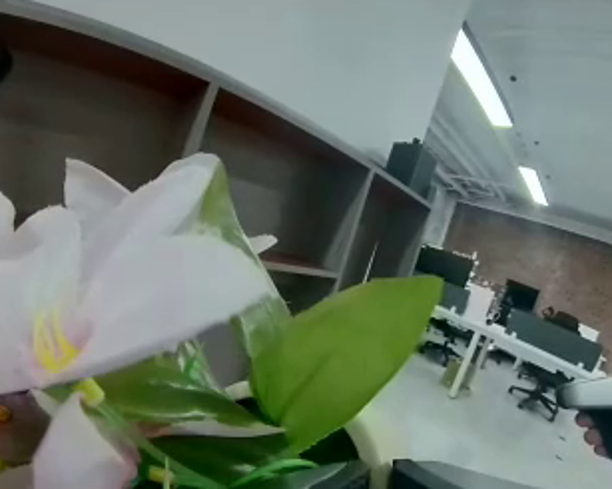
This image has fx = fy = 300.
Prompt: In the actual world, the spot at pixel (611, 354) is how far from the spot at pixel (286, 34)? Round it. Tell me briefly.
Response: Straight line: 5.4 m.

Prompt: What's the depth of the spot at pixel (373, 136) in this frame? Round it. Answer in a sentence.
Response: I'd estimate 0.7 m.

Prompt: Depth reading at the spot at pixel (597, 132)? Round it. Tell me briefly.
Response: Maybe 2.1 m.

